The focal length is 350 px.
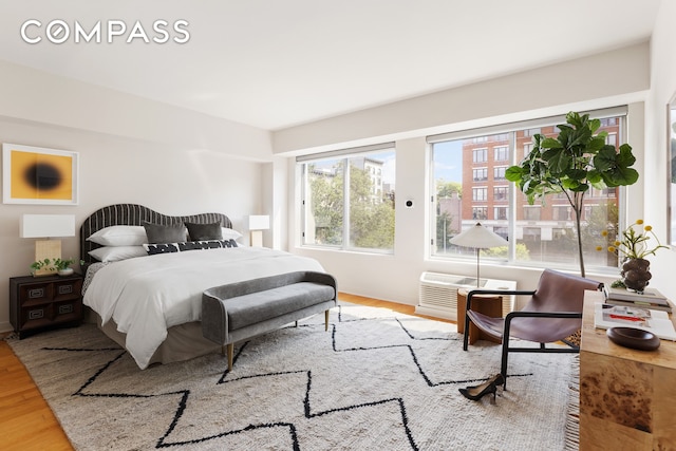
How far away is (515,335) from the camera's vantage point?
7.88ft

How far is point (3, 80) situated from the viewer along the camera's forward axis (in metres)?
3.23

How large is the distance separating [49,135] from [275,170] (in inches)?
117

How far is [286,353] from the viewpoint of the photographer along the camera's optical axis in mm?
2957

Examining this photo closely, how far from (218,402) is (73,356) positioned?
1.61 m

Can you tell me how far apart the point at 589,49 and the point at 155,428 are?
427 cm

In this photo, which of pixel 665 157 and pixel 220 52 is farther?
pixel 220 52

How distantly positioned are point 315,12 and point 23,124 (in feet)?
10.9

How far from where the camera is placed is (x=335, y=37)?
2.80 m

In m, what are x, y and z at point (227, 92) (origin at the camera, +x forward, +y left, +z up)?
(4.03, 1.28, 1.55)

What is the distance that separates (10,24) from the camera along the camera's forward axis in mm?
2646

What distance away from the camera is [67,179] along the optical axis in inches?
153

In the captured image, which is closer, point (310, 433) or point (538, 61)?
point (310, 433)

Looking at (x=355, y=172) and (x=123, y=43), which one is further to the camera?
(x=355, y=172)

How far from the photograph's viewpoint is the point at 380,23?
261cm

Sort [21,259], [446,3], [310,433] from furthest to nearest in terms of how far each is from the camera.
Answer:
[21,259]
[446,3]
[310,433]

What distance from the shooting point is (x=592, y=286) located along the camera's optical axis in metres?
2.44

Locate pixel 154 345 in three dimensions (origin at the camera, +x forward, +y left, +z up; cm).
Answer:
(246, 130, -86)

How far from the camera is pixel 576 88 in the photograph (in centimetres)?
318

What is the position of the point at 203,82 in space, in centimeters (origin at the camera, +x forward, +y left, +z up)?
(375, 146, 154)

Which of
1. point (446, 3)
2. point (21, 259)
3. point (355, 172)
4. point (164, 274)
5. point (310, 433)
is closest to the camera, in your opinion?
point (310, 433)

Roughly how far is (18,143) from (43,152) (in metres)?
0.22

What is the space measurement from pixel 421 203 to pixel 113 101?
3852 millimetres
